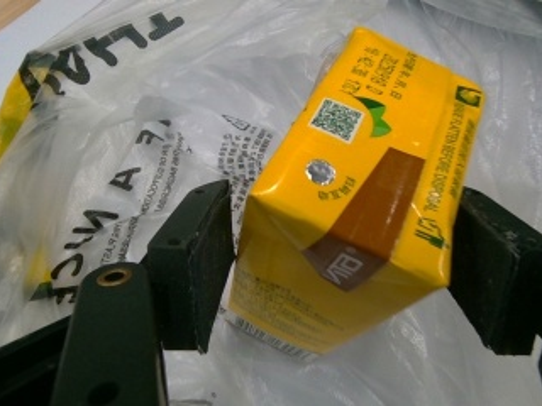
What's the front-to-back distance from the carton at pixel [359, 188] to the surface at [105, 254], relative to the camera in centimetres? 9.5 centimeters.
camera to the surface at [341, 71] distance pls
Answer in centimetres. 8.7 centimeters.
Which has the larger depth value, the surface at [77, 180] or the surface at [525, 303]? The surface at [77, 180].
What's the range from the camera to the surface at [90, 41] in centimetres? 18.3 centimeters.
